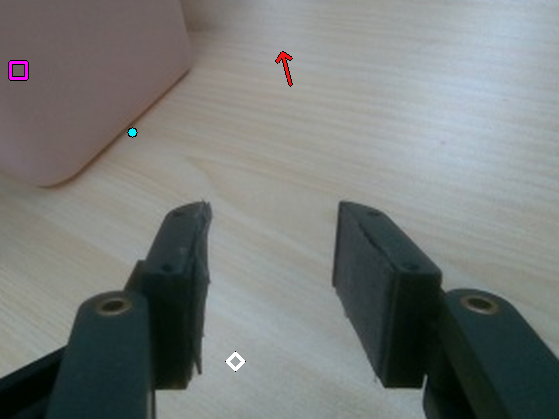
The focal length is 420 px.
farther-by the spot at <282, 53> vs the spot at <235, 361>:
144 mm
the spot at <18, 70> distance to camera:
180 mm
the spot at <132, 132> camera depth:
252 mm
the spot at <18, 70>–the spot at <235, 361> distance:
159 mm
